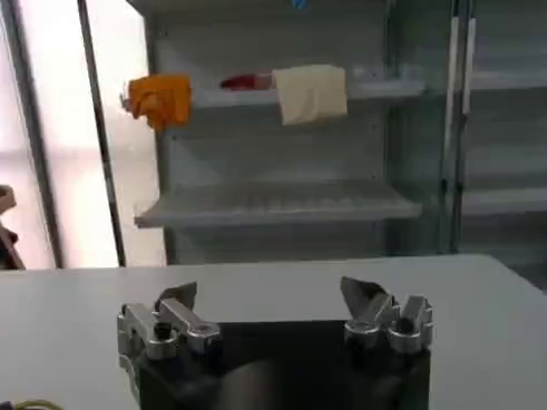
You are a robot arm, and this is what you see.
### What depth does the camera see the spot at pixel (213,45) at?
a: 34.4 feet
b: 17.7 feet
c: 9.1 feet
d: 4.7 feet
d

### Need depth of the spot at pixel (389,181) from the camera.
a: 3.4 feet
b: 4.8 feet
b

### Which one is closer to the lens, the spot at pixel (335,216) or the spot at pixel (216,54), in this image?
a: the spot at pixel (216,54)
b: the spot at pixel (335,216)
b

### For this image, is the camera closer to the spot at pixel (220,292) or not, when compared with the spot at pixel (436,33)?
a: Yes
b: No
a

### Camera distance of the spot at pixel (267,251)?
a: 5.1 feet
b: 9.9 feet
a

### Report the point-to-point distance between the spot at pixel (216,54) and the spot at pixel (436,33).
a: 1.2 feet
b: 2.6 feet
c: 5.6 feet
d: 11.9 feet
b

